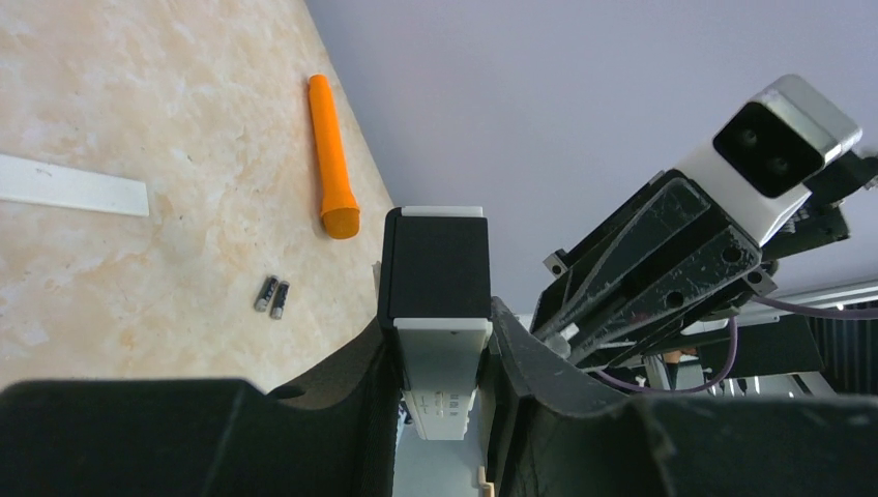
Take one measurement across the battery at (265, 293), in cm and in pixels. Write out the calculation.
Actual span: about 4.1 cm
Opposite edges: (258, 311), (274, 275)
Apparent span = sqrt((274 - 258)^2 + (311 - 275)^2) = 39 px
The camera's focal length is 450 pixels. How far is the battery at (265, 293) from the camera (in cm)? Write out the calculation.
Depth = focal length * actual span / apparent span = 450 * 4.1 / 39 = 47.3 cm
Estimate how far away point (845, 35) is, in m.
0.625
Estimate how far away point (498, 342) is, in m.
0.106
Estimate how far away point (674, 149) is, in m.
0.733
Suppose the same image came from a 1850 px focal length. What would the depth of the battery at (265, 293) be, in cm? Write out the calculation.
Depth = focal length * actual span / apparent span = 1850 * 4.1 / 39 = 194.5 cm
